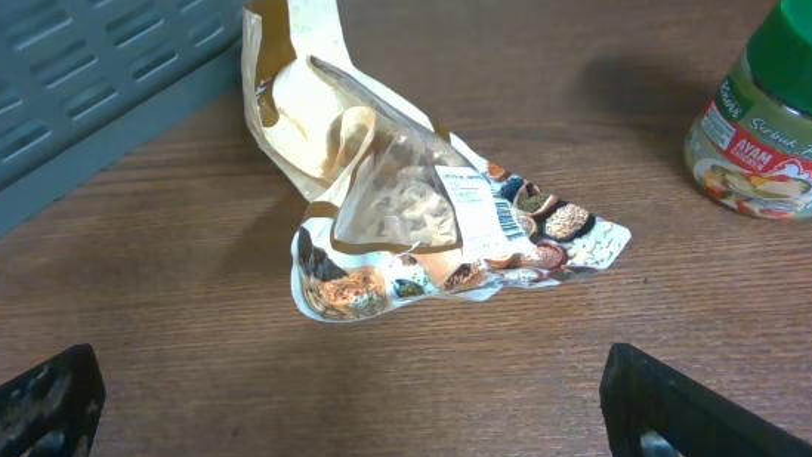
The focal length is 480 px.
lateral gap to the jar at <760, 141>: Right 16.3 centimeters.
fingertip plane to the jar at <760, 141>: 11.3 centimeters.
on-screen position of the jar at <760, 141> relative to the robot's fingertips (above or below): Above.
